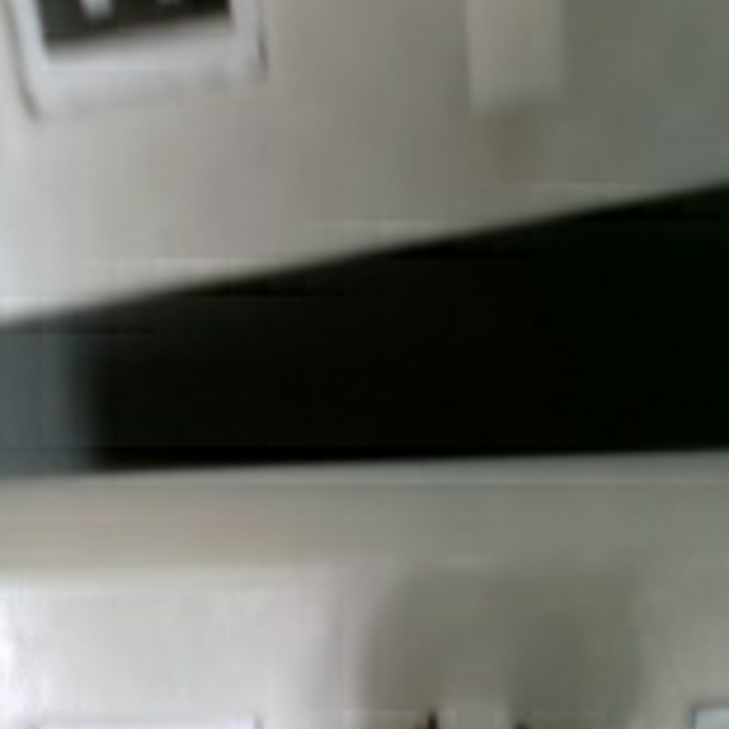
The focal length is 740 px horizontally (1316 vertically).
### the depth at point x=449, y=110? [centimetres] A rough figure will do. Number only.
7

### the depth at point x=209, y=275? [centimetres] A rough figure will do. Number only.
8

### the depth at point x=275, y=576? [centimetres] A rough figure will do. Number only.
7

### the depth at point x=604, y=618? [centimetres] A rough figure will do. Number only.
7

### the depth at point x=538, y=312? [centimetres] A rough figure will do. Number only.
9

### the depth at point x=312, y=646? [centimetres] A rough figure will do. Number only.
7

